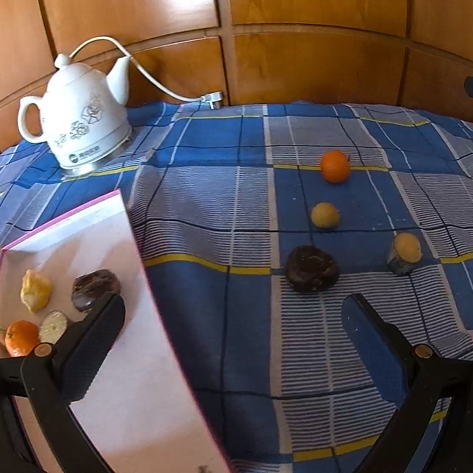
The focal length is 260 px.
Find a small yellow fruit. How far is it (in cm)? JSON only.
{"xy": [325, 215], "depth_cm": 24.2}
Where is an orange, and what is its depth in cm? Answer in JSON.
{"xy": [334, 164], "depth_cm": 28.3}
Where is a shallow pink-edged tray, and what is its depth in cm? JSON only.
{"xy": [139, 412], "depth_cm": 14.0}
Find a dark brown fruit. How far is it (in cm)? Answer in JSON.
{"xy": [311, 269], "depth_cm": 19.4}
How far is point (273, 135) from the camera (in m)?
0.384
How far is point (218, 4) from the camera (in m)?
0.359
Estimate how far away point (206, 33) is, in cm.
40.5
